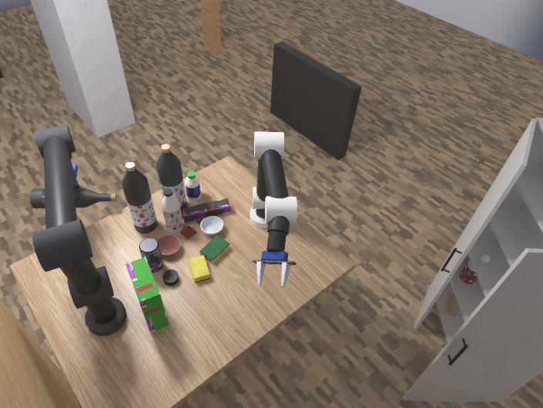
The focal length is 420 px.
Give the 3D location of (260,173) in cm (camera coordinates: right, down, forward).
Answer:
(-3.6, -10.2, 139.5)

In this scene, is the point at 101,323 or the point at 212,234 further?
the point at 212,234

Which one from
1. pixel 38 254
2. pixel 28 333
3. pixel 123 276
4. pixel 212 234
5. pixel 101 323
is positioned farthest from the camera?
pixel 28 333

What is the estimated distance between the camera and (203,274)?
143.5 cm

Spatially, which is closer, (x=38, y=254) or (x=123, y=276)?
(x=38, y=254)

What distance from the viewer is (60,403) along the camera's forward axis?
1.49 meters

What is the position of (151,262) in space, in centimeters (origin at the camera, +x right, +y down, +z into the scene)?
(-40.9, 20.0, 141.5)

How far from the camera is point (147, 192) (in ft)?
4.79

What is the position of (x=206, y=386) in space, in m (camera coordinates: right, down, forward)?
(-0.313, 0.874, 1.988)

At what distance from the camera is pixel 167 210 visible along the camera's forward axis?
150.0cm

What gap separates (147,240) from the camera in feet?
4.62

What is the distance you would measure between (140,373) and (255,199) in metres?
0.69

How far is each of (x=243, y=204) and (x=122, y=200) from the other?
1.39m

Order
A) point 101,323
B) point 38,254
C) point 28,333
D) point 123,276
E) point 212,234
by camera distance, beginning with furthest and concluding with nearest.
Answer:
1. point 28,333
2. point 212,234
3. point 123,276
4. point 101,323
5. point 38,254

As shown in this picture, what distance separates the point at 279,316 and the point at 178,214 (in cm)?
52.1

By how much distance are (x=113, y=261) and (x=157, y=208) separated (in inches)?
11.26

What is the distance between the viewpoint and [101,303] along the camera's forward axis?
121.3 cm

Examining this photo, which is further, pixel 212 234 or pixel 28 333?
pixel 28 333

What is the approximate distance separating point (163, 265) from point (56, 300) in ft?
1.19

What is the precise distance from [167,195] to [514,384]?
1689 mm

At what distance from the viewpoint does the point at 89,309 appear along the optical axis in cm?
122.4

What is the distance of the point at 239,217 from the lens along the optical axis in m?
1.66

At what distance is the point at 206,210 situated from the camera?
5.339 feet
